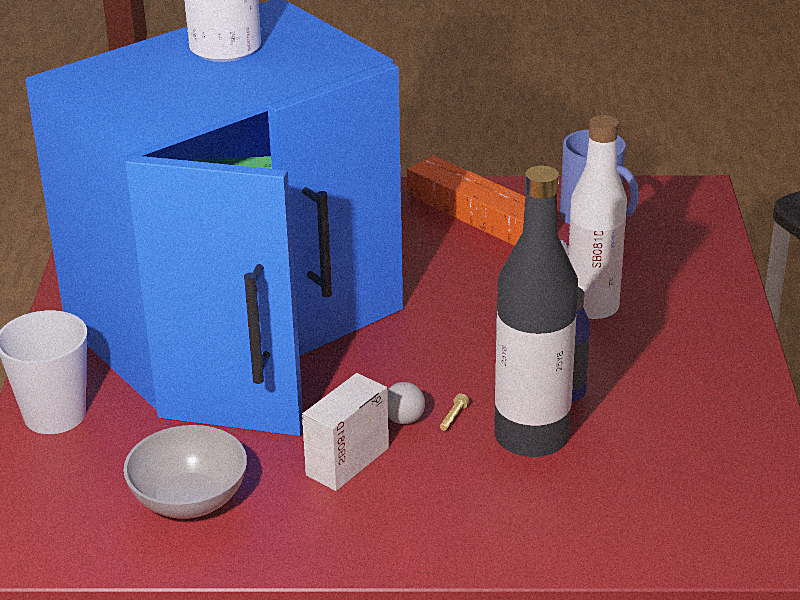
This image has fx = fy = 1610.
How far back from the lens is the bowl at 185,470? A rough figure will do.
1.6 m.

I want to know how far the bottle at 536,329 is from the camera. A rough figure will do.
Depth: 1.5 m.

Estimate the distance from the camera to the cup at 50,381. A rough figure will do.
About 1.6 m.

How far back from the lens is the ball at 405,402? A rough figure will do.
About 1.6 m.

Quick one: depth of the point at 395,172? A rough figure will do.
That's 1.7 m.

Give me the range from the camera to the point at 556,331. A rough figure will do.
Roughly 1.5 m.

